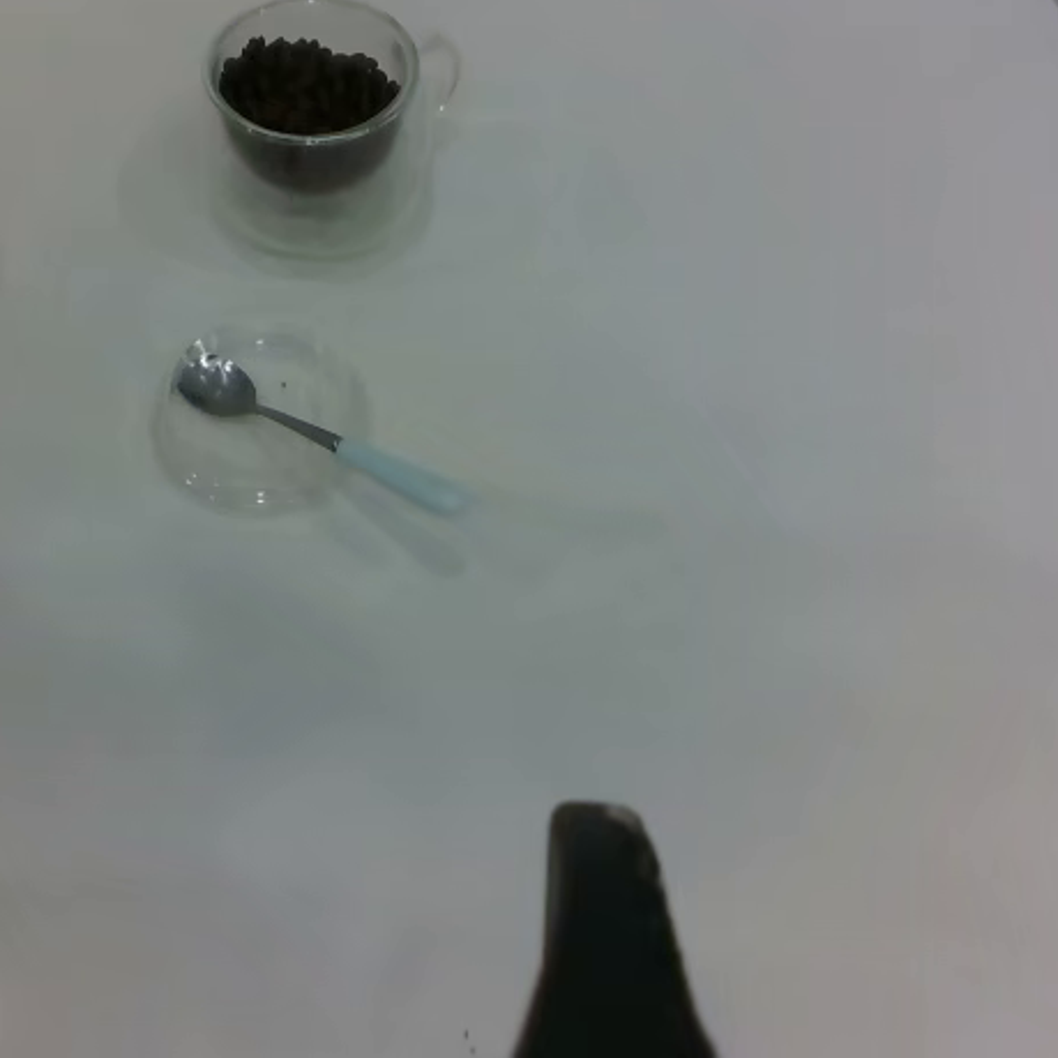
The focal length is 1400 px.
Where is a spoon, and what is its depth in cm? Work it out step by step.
Pixel: (210, 379)
Edge pixels: (179, 366), (463, 508)
Apparent size = sqrt((463 - 179)**2 + (508 - 366)**2) = 318 px
True size ~ 13.2 cm
Depth = focal length * true size / apparent size = 1400 * 13.2 / 318 = 58.1 cm
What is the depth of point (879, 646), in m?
0.514
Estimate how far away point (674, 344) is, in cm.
58.9
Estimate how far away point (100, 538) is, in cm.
53.8
